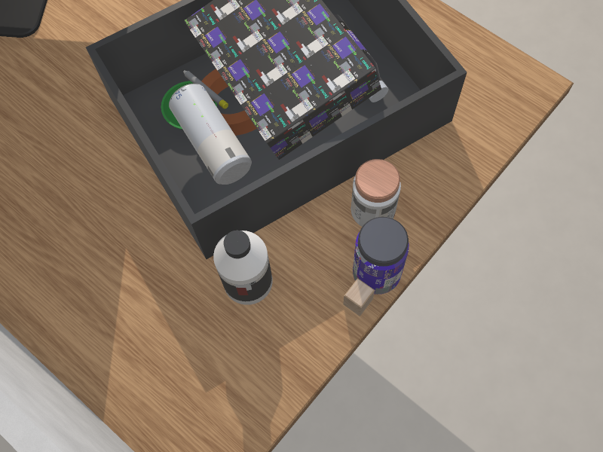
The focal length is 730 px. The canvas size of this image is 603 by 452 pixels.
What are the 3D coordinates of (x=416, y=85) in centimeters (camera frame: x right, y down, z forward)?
(16.8, -20.5, 107.1)

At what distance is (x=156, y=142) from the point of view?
1045mm

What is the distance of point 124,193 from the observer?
1.019 meters

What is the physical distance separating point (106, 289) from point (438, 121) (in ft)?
1.658

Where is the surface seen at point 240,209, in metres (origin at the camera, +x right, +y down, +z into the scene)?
(-0.075, -0.021, 0.906)

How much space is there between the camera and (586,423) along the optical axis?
163.7 cm

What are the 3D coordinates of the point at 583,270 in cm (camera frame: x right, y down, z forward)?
(68.4, 10.7, 177.8)

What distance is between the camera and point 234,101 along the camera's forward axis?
3.506ft

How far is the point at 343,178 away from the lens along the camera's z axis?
100.6 centimetres

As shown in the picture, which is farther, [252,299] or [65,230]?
[65,230]

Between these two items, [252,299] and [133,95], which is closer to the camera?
[252,299]

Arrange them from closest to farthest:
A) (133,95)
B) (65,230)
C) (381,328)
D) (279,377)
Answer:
(279,377) < (65,230) < (133,95) < (381,328)

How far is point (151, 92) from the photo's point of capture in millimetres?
1079

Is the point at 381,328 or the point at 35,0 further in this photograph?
the point at 381,328

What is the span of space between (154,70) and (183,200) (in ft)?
0.933

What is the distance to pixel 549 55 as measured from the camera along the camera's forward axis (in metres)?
2.022

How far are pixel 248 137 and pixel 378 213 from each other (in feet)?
0.770

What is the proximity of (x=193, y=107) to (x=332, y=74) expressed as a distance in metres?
0.183

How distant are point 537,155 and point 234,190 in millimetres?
1144

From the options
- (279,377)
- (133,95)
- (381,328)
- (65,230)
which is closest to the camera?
(279,377)

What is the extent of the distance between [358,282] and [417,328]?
0.858 m

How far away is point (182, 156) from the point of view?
1.036 m

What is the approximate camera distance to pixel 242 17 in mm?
957
